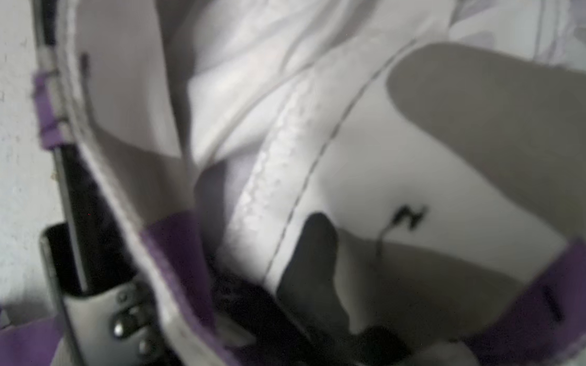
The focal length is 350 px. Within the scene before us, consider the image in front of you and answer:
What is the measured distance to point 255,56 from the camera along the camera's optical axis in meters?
0.075

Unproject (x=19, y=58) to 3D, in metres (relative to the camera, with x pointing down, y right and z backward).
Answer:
(-0.045, -0.107, -0.133)

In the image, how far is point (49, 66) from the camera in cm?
5.5

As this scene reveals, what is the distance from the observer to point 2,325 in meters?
0.112

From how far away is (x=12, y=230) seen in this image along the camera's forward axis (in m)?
0.122

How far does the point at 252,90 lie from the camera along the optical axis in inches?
3.04

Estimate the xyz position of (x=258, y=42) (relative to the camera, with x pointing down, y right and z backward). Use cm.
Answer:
(-2.8, -0.7, -7.5)

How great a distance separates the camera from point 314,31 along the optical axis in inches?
3.07

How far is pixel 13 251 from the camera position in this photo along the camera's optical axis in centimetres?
12.1

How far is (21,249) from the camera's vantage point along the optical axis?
0.398ft

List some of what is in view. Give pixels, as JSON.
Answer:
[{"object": "black belt", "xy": [74, 196]}]
